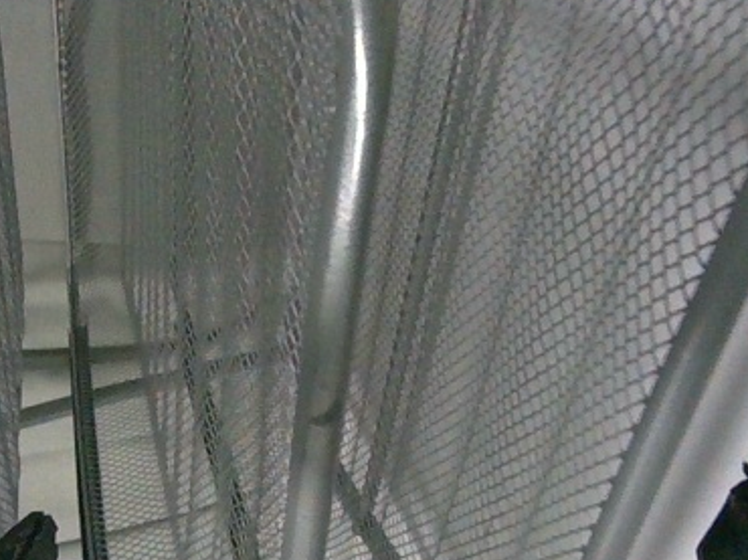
**So if I just push forward from here, do I pass within 2 centimeters of the rack at <326, 245>? (yes/no)**
No

**How far is the rack at <326, 245> from me, looking through this camera in centimetres?**
~8.6 centimeters

